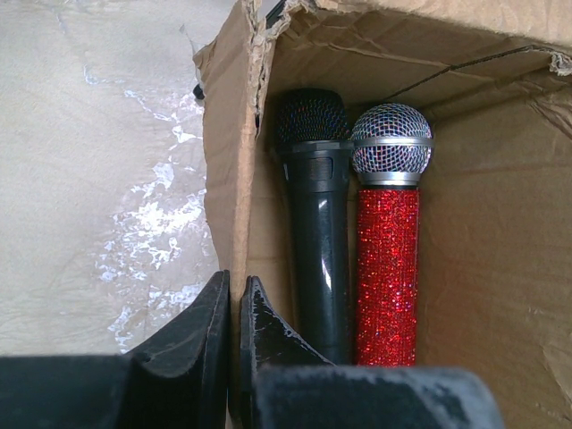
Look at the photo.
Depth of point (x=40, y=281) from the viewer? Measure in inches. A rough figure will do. 11 in
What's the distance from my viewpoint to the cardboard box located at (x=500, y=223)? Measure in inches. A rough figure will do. 8 in
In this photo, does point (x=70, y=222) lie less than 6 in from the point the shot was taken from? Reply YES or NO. NO
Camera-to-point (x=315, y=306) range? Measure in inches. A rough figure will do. 9 in
